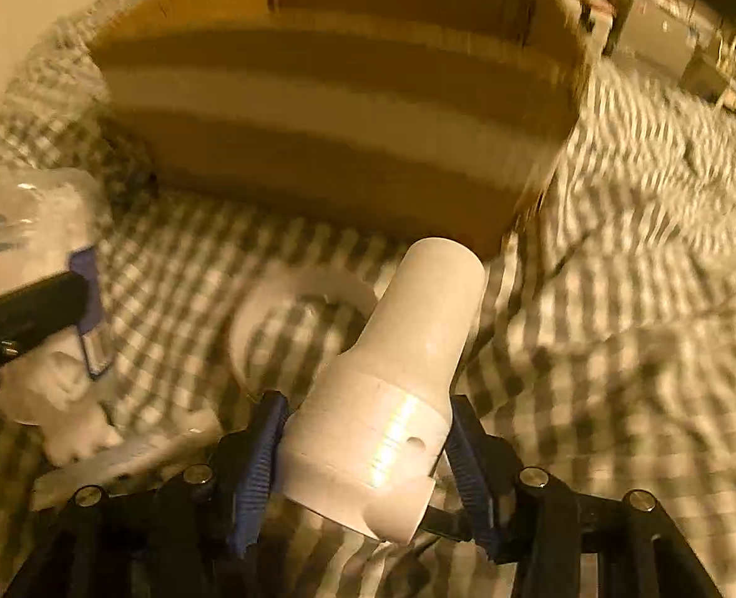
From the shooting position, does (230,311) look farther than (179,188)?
No

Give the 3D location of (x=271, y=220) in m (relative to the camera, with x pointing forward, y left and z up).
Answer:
(0.262, 0.068, 0.055)

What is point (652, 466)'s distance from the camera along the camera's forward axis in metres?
0.11

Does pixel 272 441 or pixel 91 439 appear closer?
pixel 272 441

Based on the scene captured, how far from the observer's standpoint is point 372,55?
145mm

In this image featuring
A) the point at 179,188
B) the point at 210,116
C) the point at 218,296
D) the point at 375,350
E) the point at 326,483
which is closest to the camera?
the point at 326,483

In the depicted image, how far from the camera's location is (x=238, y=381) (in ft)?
0.64

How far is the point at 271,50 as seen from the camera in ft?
0.49

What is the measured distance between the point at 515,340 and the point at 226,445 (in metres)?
0.15

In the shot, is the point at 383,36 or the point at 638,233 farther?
the point at 638,233

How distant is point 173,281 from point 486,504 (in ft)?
0.79

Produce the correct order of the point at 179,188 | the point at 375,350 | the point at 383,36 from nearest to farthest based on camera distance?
the point at 375,350 < the point at 383,36 < the point at 179,188

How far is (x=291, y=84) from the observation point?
0.546ft

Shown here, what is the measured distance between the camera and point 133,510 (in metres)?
0.07

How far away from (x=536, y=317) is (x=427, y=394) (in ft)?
0.40

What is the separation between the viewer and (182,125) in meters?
0.20

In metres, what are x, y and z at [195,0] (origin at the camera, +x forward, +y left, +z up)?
(0.216, 0.138, 0.240)

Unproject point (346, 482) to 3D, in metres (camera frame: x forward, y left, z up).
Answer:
(0.084, 0.005, -0.043)

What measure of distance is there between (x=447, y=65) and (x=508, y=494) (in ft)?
0.52

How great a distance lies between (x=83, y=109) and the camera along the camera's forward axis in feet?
0.80

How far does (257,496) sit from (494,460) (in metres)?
0.06

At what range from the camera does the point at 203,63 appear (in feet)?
0.53

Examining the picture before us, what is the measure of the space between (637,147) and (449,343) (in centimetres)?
39.8
